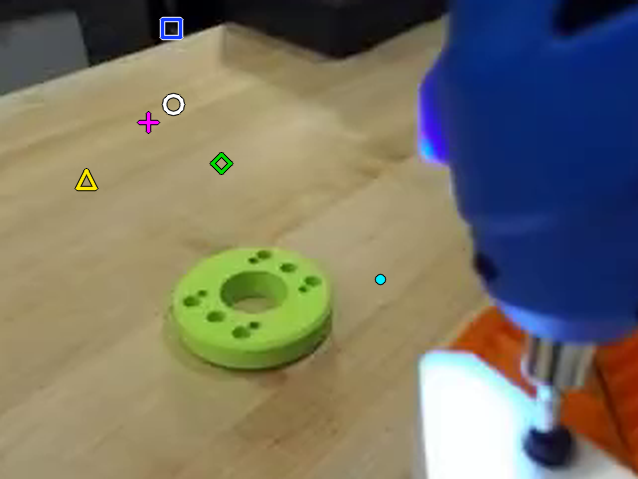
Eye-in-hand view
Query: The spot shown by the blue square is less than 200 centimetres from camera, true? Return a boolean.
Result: false
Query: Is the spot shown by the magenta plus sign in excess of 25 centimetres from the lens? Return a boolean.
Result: true
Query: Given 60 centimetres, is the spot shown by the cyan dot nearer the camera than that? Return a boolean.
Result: true
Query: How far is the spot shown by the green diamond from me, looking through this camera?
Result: 56.7 centimetres
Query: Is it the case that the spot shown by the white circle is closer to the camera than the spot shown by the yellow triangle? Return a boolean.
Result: false
